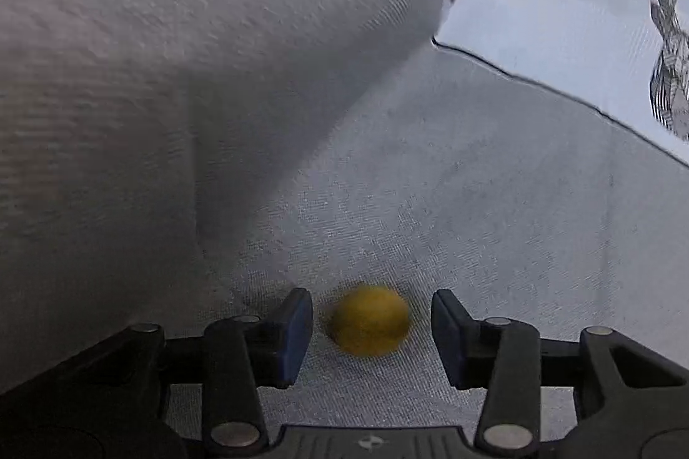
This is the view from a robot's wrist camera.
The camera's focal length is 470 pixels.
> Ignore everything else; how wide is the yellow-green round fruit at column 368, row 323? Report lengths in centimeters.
roughly 2.9 cm
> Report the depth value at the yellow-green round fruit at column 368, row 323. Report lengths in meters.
Around 0.164 m.
